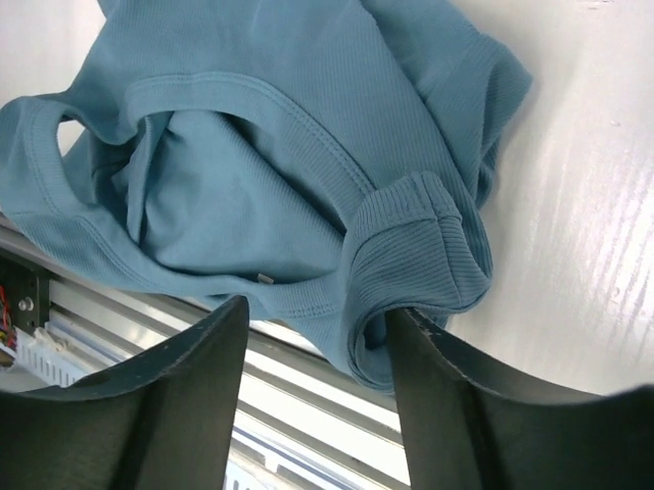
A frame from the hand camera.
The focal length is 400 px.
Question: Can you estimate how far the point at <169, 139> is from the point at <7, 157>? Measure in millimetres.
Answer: 85 mm.

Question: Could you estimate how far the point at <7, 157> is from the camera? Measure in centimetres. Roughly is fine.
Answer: 22 cm.

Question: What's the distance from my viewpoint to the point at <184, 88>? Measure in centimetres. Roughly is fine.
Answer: 21 cm.

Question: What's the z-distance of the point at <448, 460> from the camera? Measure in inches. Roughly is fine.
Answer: 3 in.

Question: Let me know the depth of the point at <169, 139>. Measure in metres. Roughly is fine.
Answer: 0.24 m.

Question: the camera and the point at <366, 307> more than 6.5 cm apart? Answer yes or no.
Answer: Yes.

